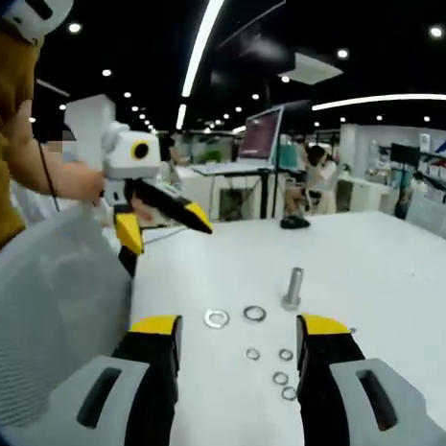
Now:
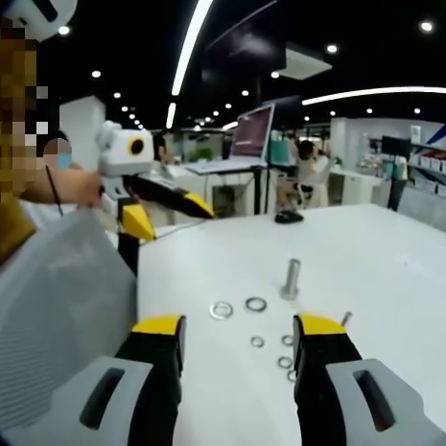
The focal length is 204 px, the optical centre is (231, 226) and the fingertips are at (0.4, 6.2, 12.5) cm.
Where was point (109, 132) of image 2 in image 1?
[115, 134]
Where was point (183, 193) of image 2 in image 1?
[185, 203]
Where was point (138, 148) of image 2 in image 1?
[142, 152]
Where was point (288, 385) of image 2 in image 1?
[282, 402]
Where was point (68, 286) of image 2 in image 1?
[61, 284]
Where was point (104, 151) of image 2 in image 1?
[108, 152]
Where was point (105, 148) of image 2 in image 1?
[110, 149]
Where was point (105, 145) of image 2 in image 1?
[110, 146]
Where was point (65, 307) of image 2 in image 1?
[57, 307]
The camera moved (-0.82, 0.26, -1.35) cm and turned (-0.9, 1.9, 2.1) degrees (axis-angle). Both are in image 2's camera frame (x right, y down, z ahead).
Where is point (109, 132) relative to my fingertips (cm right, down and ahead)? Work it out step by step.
In image 1: (115, 134)
Lens distortion: too large to triangulate
Depth by eye ≈ 20.4 cm
Right of the camera ≈ -15.3 cm
Down from the camera ≈ -11.9 cm
Offset = (right, down, depth) − fingertips = (-15.3, -11.9, 20.4) − (0.4, 6.2, 12.5) = (-15.7, -18.1, 7.9) cm
Is that point where the fingertips would close? no
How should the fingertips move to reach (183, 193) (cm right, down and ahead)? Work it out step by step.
In image 1: (185, 203)
Lens distortion: small
Corrected for the turn = (185, 203) rotated by (0.9, -1.9, -2.1) degrees = (177, 201)
Disparity in y = 201 − 193 = 8 px, too small to triangulate
Depth by eye ≈ 25.9 cm
Right of the camera ≈ -6.2 cm
Down from the camera ≈ -4.4 cm
Offset = (right, down, depth) − fingertips = (-6.2, -4.4, 25.9) − (0.4, 6.2, 12.5) = (-6.6, -10.6, 13.4) cm
Is that point where the fingertips would close? no
